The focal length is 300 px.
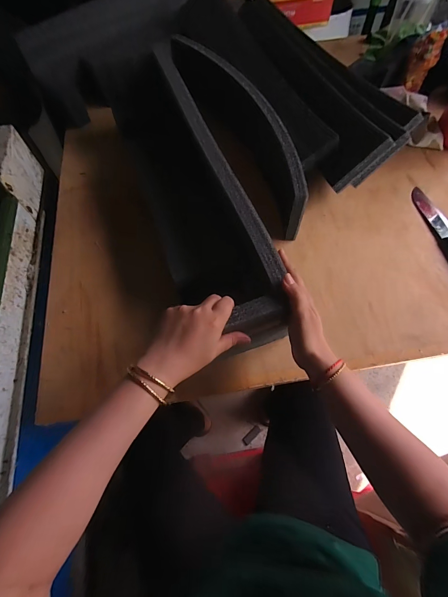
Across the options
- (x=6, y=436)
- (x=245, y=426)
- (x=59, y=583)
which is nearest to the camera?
(x=6, y=436)

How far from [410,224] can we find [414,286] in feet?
0.448

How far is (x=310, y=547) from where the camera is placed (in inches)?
17.13

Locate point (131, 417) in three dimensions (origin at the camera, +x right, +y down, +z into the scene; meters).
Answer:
(-0.096, 0.123, 0.314)

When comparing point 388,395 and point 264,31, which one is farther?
point 388,395

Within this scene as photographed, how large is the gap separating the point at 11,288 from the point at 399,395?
4.636 ft

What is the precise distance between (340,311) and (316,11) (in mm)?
1206

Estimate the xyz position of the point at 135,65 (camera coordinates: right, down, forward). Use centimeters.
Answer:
(-18.4, -48.2, 62.6)

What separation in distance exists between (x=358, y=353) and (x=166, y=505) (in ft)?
1.577

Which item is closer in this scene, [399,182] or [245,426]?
[399,182]

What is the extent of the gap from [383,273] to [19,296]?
690mm

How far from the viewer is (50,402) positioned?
18.43 inches

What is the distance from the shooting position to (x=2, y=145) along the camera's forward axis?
1.998 ft

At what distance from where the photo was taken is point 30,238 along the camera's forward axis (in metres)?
0.650

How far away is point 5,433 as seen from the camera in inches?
19.16

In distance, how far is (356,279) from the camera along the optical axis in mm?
567

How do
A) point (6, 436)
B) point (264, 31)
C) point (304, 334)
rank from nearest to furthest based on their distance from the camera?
point (304, 334) < point (6, 436) < point (264, 31)

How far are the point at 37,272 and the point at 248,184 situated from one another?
0.485 metres

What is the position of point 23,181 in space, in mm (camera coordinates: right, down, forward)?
(-433, -253, 656)

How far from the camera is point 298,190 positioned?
0.498 m

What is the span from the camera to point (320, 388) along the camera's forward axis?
1.213 feet

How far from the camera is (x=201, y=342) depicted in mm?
353

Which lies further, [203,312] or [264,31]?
[264,31]
